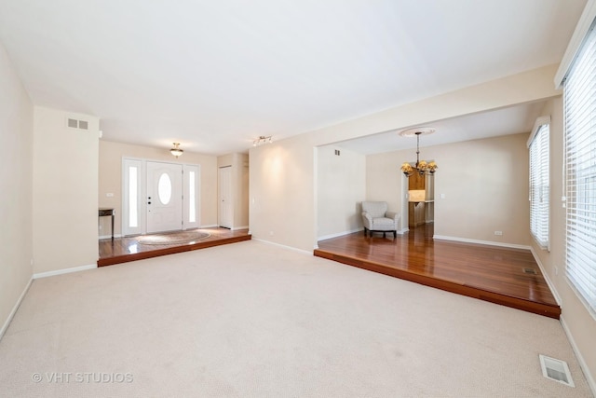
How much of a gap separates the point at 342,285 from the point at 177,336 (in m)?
2.14

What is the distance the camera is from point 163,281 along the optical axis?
3.45m

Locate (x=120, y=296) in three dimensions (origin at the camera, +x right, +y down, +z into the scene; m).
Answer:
(-2.25, 1.24, 2.94)

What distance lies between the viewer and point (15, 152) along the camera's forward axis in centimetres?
262

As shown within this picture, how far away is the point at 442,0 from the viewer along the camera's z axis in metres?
1.65

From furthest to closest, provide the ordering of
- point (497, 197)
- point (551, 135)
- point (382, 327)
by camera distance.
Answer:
point (497, 197)
point (551, 135)
point (382, 327)

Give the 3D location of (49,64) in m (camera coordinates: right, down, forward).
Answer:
(-2.63, -1.42, 2.46)

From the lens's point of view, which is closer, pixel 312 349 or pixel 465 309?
pixel 312 349

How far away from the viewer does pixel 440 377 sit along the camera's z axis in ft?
5.49

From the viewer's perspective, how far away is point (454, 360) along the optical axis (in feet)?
6.04

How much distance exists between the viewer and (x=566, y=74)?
6.79ft

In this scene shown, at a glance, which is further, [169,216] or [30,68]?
[169,216]

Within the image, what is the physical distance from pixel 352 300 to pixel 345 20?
290cm

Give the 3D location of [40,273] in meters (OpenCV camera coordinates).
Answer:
(-3.93, 1.14, 3.54)

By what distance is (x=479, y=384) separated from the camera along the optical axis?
1.61m

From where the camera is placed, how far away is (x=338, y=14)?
179 centimetres

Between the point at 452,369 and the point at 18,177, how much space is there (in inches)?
190

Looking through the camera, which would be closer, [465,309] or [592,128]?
[592,128]

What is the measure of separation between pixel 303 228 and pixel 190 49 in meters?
3.82

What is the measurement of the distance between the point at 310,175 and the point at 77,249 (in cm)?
432

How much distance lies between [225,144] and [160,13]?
4486 mm

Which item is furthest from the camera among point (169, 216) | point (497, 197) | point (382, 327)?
point (169, 216)

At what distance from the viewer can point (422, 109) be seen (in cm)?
331
